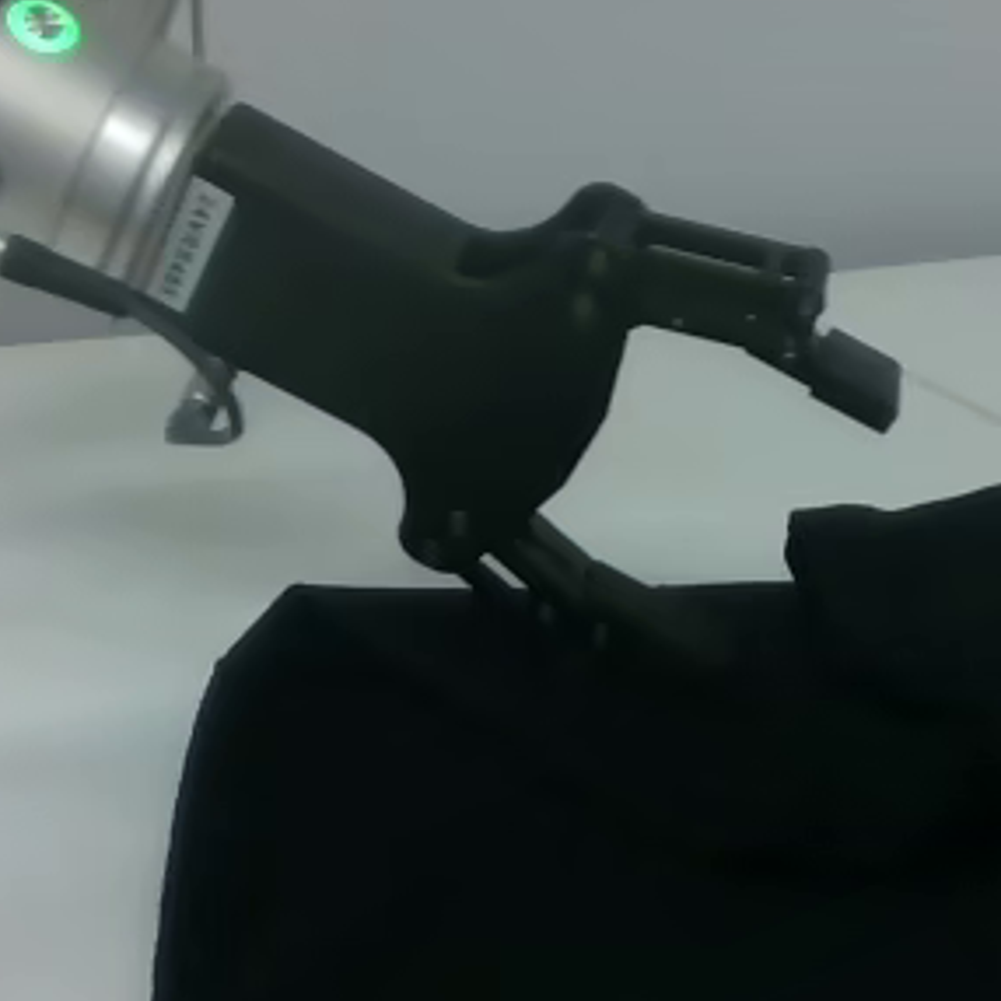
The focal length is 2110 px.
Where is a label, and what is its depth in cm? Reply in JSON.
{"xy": [194, 236], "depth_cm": 43.8}
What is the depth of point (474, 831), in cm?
42.0
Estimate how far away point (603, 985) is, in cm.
37.5
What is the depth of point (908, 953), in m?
0.389
